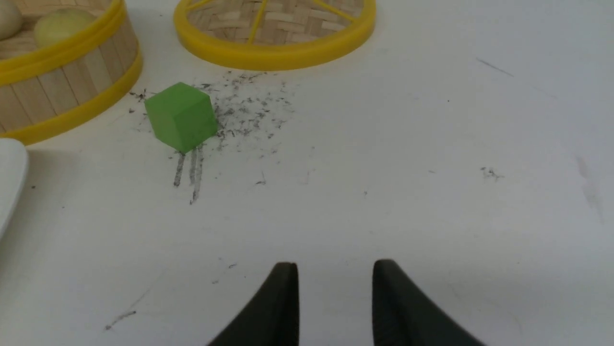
Side to side, the width of the green block located at 180,108 is about 5.0 cm.
In this image, the depth of the green block located at 180,108 is roughly 31.2 cm.
The real-world distance between the steamer basket located at 265,35 and the plate located at 13,154 is approximately 23.8 cm.
